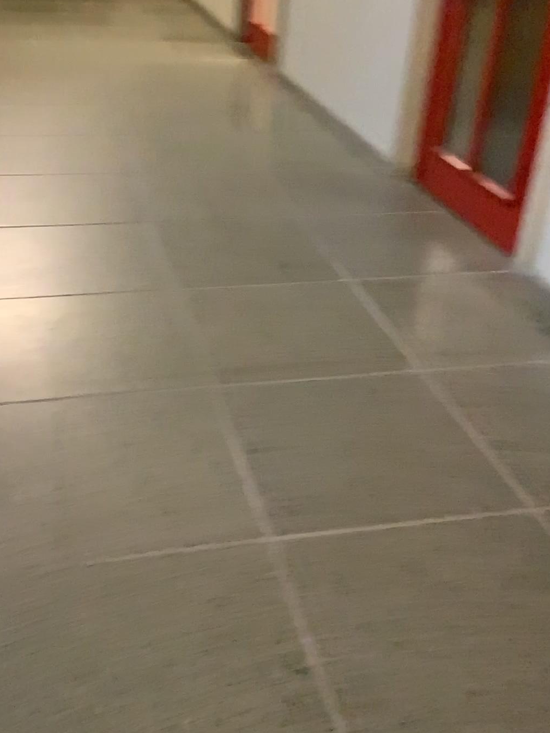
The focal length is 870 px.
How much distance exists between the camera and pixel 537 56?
11.0ft

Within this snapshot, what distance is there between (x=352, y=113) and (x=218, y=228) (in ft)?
5.25

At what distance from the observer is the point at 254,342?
2887 mm

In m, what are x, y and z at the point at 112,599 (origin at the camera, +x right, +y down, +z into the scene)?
(-0.35, 0.50, 1.88)

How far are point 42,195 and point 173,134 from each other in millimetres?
1209

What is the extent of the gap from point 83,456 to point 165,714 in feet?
2.67

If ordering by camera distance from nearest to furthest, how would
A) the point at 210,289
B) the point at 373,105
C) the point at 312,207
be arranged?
the point at 210,289
the point at 312,207
the point at 373,105

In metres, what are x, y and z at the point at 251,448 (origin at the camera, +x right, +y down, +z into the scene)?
(-0.07, 0.22, 2.39)

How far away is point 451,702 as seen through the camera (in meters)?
1.73

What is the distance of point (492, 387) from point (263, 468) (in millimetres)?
860

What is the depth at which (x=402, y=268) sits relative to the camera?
3.49 meters

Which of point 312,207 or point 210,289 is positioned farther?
point 312,207

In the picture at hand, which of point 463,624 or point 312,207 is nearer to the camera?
point 463,624

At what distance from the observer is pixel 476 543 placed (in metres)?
2.12

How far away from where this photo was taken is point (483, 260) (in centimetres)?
364

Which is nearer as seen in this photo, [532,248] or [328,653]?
[328,653]

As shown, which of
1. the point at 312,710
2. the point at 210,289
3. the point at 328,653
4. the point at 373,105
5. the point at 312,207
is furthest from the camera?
the point at 373,105

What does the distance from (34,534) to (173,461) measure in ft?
1.41

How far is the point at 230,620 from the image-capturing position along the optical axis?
1853mm

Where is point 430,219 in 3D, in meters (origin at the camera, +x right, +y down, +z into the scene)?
(0.72, -0.68, 4.01)

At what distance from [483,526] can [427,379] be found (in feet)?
2.25

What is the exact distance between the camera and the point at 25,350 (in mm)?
2716

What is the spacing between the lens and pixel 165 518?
212 centimetres
